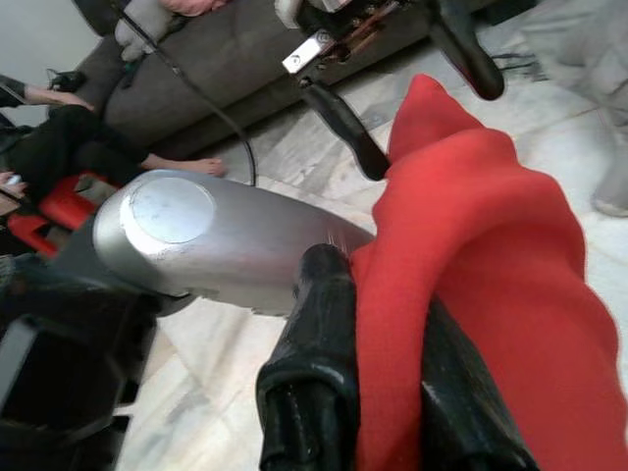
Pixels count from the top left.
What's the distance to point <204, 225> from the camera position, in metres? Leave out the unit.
0.245
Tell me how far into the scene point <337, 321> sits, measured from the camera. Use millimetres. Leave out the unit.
62
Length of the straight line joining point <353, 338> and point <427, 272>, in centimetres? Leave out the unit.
1.7
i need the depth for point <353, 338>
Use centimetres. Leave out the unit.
6.0
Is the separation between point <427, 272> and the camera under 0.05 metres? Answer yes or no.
no
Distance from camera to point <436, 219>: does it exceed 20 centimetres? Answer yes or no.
no
